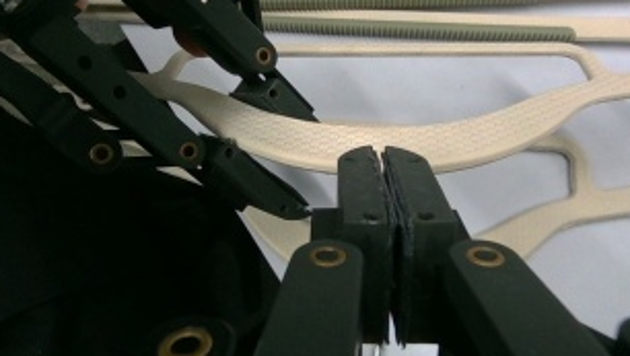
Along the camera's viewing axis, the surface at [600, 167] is 17.0 cm out.
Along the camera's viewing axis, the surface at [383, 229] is 7.8 cm out.
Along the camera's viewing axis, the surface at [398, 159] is 9.6 cm out.
